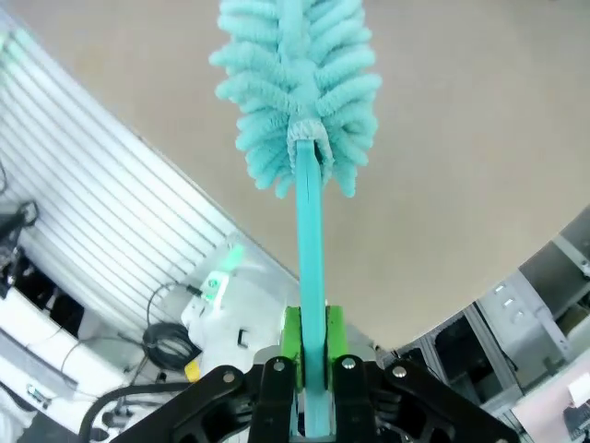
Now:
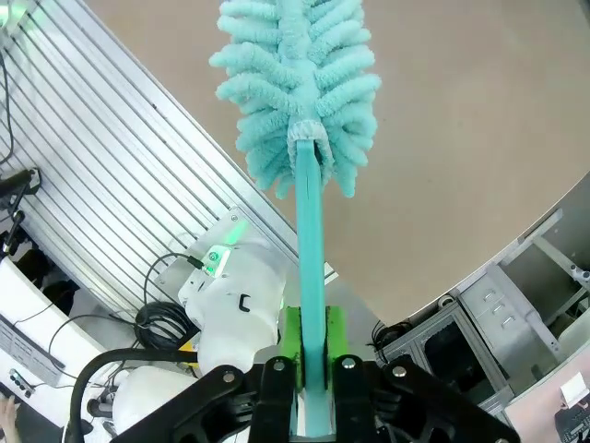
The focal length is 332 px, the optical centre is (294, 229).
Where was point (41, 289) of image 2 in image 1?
[49, 312]
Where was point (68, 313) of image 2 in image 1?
[77, 333]
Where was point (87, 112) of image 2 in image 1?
[73, 144]
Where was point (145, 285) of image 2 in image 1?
[148, 308]
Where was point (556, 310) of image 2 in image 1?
[567, 301]
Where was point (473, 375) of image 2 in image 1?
[485, 366]
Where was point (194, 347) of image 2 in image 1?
[199, 365]
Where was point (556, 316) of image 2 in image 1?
[567, 307]
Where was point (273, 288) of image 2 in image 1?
[273, 314]
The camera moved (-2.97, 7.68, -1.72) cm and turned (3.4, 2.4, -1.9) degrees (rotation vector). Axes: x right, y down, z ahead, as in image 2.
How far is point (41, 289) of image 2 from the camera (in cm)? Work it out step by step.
Same point in image 1: (49, 312)
Lens distortion: too large to triangulate
Estimated depth ≈ 57.5 cm
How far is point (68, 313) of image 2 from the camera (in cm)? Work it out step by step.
Same point in image 1: (77, 333)
Lens distortion: too large to triangulate
Estimated depth ≈ 59.2 cm
